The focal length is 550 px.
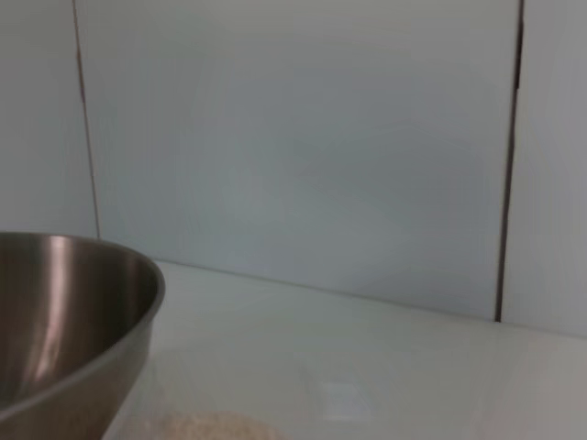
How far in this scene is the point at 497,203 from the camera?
1.276 feet

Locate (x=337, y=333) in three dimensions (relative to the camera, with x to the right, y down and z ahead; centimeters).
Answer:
(2.6, 7.9, 39.3)

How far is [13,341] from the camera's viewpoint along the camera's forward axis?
0.291 m

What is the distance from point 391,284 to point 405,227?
0.049m

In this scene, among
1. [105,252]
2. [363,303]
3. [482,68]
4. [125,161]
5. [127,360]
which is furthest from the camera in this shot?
[125,161]

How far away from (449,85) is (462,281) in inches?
5.62

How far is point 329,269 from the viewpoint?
46.5 centimetres

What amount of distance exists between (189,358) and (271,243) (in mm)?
153

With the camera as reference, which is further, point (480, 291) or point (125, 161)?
point (125, 161)

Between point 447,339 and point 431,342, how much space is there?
0.013m

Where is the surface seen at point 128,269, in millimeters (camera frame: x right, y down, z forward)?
(-81, 23, 266)

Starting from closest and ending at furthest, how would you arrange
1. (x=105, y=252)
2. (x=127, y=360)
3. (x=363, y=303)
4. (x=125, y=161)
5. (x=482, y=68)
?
(x=127, y=360) < (x=105, y=252) < (x=482, y=68) < (x=363, y=303) < (x=125, y=161)

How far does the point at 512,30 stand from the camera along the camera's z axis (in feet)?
1.183

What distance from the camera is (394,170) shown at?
1.372 ft

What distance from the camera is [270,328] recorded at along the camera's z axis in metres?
0.401

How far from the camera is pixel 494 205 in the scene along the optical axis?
1.279ft

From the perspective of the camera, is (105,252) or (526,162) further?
(526,162)

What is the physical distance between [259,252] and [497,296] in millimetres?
203

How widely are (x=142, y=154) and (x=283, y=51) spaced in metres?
0.181

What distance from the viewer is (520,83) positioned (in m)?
0.365

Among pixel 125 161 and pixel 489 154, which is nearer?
pixel 489 154

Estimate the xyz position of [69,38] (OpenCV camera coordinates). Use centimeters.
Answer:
(-22.3, -17.8, 54.3)

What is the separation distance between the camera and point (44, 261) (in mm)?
294
